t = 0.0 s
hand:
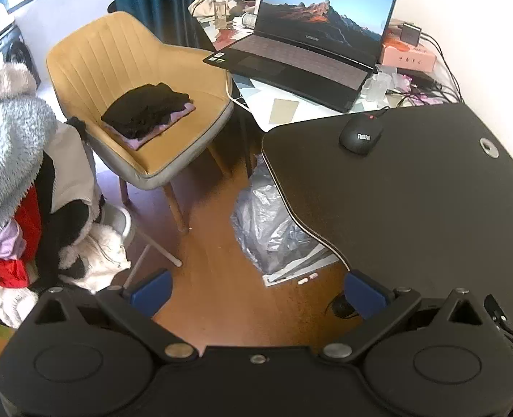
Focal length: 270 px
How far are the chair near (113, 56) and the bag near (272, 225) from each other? 34.4 in.
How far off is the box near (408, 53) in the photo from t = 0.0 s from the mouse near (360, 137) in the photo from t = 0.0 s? 16.4 in.
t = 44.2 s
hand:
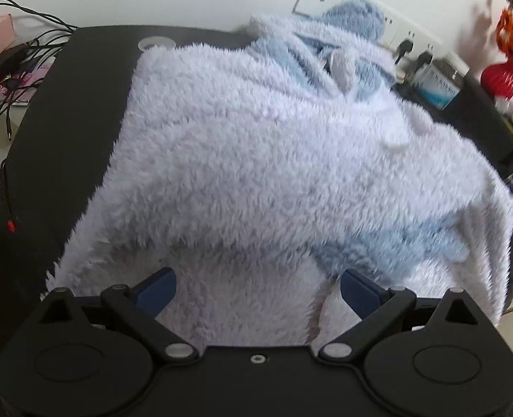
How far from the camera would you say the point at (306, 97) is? 11.8 in.
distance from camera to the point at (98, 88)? 10.1 in.
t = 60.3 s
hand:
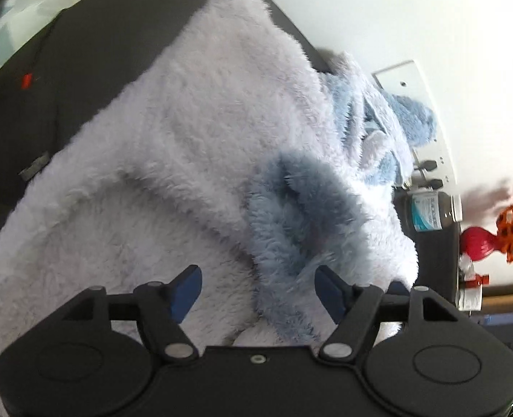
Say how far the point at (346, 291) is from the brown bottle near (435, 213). 25.2 in.
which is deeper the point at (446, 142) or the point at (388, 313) The point at (446, 142).
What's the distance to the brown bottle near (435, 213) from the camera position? 22.9 in.
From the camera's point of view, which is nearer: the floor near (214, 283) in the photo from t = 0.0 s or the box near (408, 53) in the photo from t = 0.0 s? The box.
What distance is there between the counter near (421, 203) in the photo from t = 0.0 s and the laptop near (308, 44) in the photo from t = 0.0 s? 20.3 in.
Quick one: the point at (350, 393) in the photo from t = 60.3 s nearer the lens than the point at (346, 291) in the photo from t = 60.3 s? Yes.
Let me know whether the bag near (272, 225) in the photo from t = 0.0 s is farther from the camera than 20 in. Yes.
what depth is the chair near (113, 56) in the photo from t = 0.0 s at 31.2 in.
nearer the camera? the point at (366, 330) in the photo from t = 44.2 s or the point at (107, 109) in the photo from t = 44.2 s The point at (366, 330) in the photo from t = 44.2 s.
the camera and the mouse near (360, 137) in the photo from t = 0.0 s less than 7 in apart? No.
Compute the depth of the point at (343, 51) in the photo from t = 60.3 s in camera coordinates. 17.3 in.
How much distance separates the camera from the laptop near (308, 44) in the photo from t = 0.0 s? 24.3 in.
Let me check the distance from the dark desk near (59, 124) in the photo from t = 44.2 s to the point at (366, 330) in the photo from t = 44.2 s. 12.1 in.
